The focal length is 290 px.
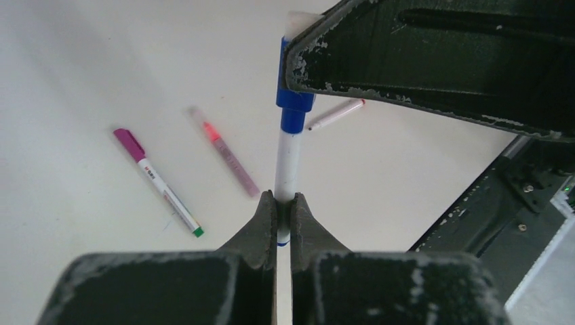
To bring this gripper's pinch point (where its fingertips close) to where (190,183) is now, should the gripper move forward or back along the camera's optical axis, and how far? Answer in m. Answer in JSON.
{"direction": "forward", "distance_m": 0.163}

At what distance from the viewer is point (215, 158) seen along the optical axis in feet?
1.064

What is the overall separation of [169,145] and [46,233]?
139 mm

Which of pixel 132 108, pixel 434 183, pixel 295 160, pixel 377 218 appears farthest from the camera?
pixel 434 183

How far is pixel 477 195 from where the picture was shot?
1.250 ft

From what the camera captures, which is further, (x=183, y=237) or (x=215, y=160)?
(x=215, y=160)

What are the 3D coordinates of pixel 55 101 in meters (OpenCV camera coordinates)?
(-0.247, -0.066, 0.304)

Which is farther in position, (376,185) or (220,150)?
(376,185)

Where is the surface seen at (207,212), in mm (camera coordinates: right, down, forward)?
(-86, 52, 309)

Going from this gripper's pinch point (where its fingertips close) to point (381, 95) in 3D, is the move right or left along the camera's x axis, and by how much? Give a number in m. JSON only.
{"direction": "right", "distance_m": 0.031}

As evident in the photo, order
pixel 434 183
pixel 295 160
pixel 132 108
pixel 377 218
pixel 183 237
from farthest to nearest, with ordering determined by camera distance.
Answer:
pixel 434 183, pixel 377 218, pixel 132 108, pixel 183 237, pixel 295 160

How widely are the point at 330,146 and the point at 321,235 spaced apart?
0.274 m

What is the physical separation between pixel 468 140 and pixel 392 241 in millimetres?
188

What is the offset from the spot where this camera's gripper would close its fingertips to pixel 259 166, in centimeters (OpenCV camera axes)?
(-3.2, -1.5, 18.3)

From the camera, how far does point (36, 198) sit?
27.9 cm

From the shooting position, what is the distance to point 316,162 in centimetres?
34.8

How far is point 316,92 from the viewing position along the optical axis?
98 millimetres

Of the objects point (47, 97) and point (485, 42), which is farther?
point (47, 97)

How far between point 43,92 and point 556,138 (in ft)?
1.337

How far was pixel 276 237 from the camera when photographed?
0.087m

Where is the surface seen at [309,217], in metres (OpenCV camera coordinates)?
(0.007, 0.020, 0.107)

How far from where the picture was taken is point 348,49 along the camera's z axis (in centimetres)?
9.0

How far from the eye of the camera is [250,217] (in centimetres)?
31.7

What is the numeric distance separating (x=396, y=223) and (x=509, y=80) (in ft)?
0.952

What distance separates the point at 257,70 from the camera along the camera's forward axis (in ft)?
1.186

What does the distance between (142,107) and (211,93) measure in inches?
3.05

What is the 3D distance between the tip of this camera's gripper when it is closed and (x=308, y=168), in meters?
0.196
